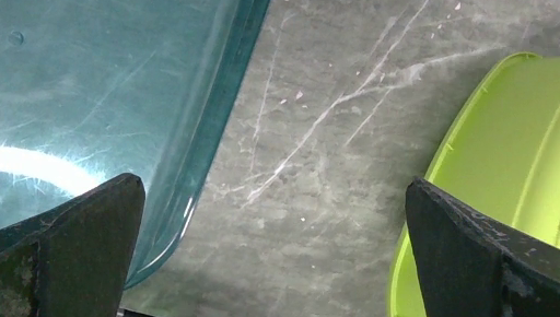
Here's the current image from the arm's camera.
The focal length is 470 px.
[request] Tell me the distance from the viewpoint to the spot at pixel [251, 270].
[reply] 0.395 m.
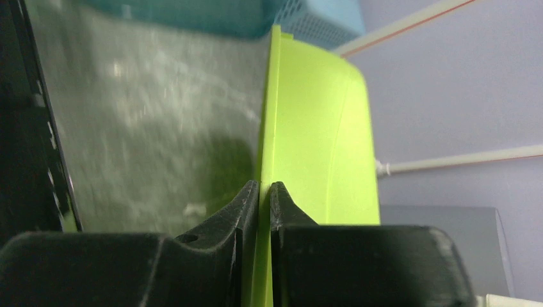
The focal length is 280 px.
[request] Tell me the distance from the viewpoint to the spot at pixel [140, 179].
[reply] 0.305 m.
